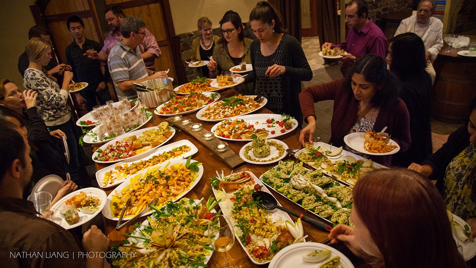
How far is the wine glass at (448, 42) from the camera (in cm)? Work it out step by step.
Opposite edges: (450, 33), (449, 52)
Real span ≈ 34.1 cm
Span in pixels = √((450 - 449)² + (52 - 33)²) = 19 px
Focal length ≈ 290 px
Depth = focal length × real span / span in pixels = 290 × 34.1 / 19 = 520.5 cm
